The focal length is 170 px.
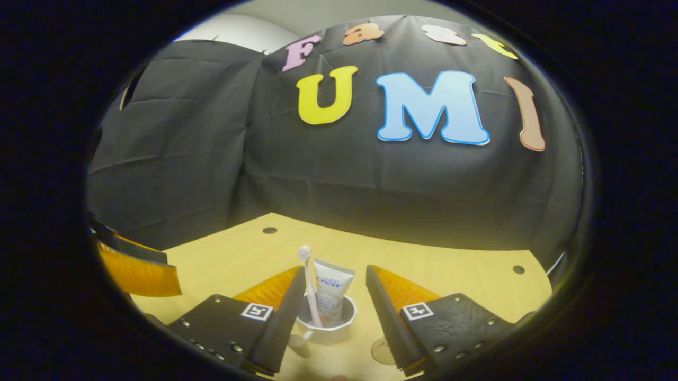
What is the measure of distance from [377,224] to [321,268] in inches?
17.45

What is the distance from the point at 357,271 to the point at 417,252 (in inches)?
7.95

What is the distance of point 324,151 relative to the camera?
62.2 cm

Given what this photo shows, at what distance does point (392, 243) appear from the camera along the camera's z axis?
19.88 inches

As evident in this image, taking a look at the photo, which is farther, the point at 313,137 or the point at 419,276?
the point at 313,137

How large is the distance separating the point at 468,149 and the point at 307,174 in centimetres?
58.8

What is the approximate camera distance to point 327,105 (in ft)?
1.95

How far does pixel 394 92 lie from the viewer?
452 millimetres

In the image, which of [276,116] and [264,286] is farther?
[276,116]

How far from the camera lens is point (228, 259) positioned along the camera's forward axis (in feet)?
1.12

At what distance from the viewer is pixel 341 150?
587mm

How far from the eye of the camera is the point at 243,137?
814 mm

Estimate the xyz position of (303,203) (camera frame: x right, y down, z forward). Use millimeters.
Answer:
(-154, 39, 709)

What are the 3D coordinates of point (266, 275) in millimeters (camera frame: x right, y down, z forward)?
(-160, 201, 312)

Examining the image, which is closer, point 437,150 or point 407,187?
point 437,150

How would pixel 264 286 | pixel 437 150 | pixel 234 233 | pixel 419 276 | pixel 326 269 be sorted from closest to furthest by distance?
pixel 264 286, pixel 326 269, pixel 419 276, pixel 437 150, pixel 234 233

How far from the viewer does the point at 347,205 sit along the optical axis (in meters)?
0.61

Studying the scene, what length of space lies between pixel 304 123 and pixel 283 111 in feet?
0.57

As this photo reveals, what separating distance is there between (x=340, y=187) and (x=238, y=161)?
626 millimetres

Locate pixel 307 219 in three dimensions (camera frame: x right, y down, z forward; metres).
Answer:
(-0.137, 0.117, 0.713)

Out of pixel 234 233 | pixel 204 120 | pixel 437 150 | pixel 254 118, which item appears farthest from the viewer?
pixel 254 118

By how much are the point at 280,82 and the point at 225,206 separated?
81.4 centimetres

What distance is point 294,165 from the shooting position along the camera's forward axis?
70.5cm
